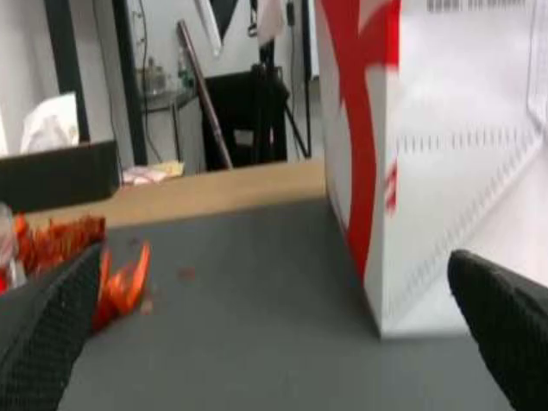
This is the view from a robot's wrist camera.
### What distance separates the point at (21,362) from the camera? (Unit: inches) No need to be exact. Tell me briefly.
From where the picture was taken, the point at (21,362) is about 3 in away.

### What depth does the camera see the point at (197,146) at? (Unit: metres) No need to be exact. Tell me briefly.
From the lens, the point at (197,146) is about 2.40 m away.

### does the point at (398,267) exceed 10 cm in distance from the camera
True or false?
true

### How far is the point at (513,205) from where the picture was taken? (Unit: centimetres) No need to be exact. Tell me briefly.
Along the camera's viewing axis, the point at (513,205) is 30 cm out.

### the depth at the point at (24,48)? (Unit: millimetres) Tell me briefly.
From the lens, the point at (24,48) is about 875 mm away.

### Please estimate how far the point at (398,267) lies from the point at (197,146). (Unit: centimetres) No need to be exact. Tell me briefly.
Measured in 3D, the distance from the point at (398,267) to the point at (197,146) is 218 cm.

